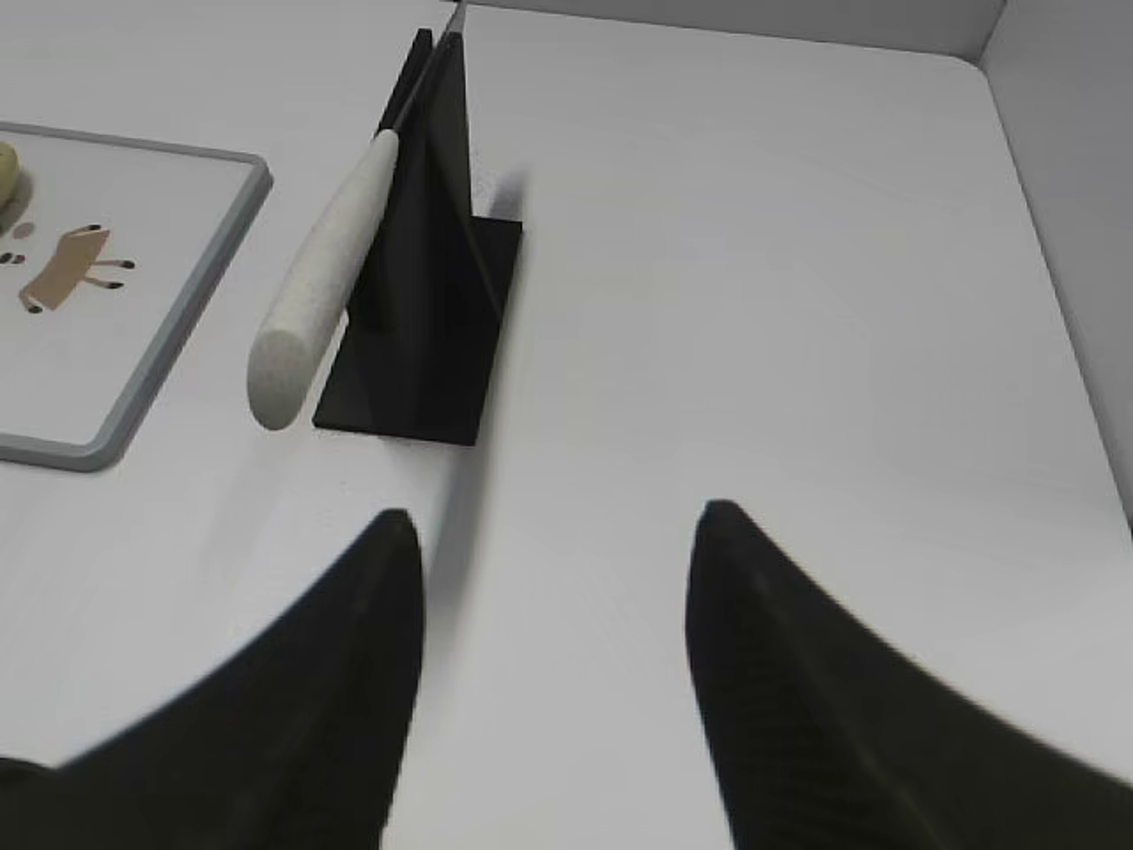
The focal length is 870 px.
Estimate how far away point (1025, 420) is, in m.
0.440
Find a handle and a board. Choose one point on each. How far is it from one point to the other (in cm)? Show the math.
Handle: pixel (301, 323), depth ≈ 26.3 cm
Board: pixel (119, 229), depth ≈ 48.6 cm
Difference in the image plane ≈ 18.3 cm
Depth difference = 48.6 - 26.3 = 22.3 cm
Straight-line distance = √(difference in the image plane² + depth difference²) = √(18.3² + 22.3²) = 28.8 cm
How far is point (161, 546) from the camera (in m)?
0.379
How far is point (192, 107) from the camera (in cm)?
56.0
